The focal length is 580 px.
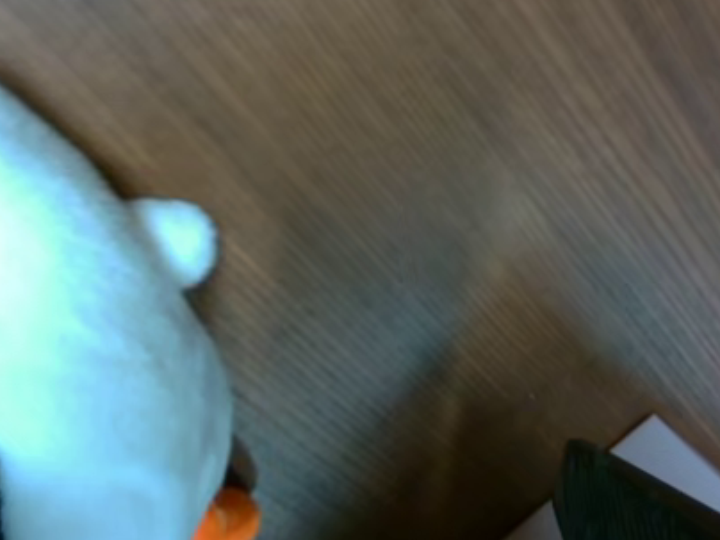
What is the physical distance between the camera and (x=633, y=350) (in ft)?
0.636

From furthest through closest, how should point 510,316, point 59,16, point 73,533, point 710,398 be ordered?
1. point 710,398
2. point 510,316
3. point 59,16
4. point 73,533

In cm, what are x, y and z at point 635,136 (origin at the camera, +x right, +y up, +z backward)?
(7.1, 3.5, -16.1)

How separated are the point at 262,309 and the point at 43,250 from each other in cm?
7.1

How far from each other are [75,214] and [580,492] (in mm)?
94

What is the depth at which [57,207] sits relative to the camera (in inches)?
3.73

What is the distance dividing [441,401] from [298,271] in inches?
2.58

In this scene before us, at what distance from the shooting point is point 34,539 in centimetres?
8.3

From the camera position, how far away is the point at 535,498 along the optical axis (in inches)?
8.45

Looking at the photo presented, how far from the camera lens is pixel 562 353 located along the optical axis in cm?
18.8

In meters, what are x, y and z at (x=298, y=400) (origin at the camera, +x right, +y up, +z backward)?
(-0.019, -0.039, -0.171)

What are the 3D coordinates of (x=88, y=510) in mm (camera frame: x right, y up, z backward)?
(-42, -38, -85)

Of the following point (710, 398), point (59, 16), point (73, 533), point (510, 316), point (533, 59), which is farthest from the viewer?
point (710, 398)

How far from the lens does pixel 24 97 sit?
0.119m

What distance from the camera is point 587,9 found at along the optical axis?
5.63 inches

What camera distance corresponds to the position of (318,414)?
17.5 cm

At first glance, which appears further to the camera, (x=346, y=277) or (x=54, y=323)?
(x=346, y=277)

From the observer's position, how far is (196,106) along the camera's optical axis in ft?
0.423

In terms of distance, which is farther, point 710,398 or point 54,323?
point 710,398

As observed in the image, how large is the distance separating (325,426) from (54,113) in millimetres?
116

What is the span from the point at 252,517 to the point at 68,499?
0.097 m

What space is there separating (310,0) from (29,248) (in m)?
0.080
